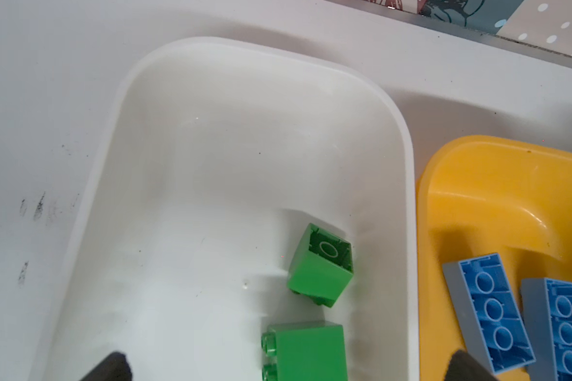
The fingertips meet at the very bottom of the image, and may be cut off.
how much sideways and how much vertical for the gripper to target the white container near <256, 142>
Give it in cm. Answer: left by 1.8, up by 0.3
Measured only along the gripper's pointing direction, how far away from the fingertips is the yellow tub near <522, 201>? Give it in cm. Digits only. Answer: 15.3
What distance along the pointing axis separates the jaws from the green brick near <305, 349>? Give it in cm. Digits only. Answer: 5.8
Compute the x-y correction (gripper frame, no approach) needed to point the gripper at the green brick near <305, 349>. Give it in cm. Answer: right by 1.2, down by 6.7
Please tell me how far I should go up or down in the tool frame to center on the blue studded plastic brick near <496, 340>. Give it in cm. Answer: down by 9.6
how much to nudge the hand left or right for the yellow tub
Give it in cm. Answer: right by 18.4
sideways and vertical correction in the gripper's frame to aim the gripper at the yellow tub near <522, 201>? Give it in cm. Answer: right by 18.4, down by 3.9
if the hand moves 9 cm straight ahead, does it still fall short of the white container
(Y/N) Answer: Y
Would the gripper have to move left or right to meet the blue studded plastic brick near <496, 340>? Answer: right
